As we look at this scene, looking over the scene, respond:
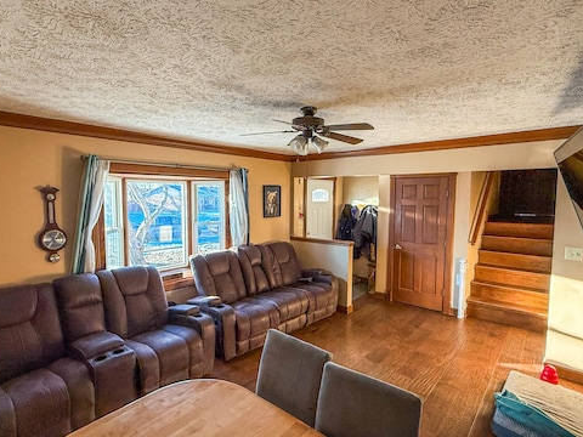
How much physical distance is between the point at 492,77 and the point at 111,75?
2.06m

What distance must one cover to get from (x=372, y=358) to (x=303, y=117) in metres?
2.52

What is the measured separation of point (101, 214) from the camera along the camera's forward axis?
314cm

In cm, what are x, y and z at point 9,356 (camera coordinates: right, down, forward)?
(-202, 99, 220)

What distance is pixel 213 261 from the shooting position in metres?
3.87

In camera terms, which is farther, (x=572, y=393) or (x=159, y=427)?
(x=572, y=393)

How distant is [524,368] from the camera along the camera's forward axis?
340cm

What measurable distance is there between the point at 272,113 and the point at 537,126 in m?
2.50

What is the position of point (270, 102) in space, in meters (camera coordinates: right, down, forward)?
(-0.15, -0.80, 2.26)

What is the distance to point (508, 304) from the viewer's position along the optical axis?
4606mm

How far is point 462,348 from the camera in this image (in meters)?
3.78

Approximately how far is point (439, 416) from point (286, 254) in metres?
2.65

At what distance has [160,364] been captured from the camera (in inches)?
100

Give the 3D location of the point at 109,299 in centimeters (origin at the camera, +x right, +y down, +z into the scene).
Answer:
(-164, 73, 285)

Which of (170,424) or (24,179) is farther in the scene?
(24,179)

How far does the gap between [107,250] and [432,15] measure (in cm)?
342

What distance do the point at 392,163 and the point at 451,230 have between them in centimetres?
124

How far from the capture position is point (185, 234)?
4.16 meters

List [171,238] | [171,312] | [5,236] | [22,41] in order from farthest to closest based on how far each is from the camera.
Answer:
[171,238]
[171,312]
[5,236]
[22,41]

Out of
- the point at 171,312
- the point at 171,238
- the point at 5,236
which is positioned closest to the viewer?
the point at 5,236

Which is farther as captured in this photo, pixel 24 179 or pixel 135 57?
pixel 24 179

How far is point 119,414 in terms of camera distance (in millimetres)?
1430

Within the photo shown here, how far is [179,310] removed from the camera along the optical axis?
3097mm
